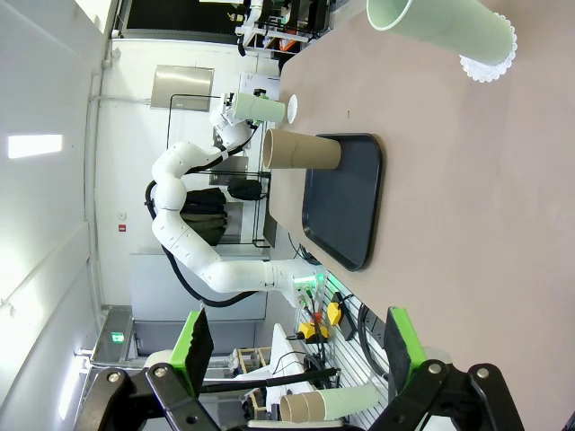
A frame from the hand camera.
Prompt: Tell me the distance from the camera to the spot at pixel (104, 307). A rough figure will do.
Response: 4.4m

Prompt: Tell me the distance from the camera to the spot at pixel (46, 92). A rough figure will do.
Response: 2.2m

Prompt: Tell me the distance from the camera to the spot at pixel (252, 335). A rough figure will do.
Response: 5.1m

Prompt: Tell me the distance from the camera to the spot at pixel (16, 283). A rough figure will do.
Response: 1.9m

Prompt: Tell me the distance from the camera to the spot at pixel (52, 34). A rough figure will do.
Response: 2.0m

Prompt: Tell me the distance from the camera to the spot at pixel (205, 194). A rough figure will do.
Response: 4.2m

